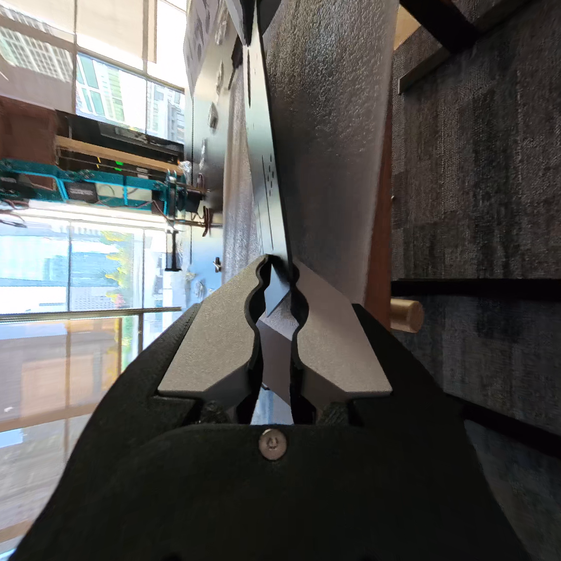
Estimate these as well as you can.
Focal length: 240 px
<question>Out of the spot at (415, 247) and the spot at (506, 193), which is closer in?</question>
<answer>spot at (506, 193)</answer>
<question>Tell me if the spot at (256, 35) is beyond 40 cm from the camera. Write 1 for yes and 0 for no.</question>
<answer>0</answer>
<question>Identify the one closer to the camera: the spot at (384, 192) or the spot at (241, 157).</question>
<answer>spot at (384, 192)</answer>
<question>Which is farther from the spot the photo was taken from, the spot at (451, 119) or the spot at (279, 258)?</question>
<answer>spot at (451, 119)</answer>
<question>How far do you reckon the spot at (506, 193) is from the spot at (279, 258) (cm)?</question>
<answer>116.7</answer>
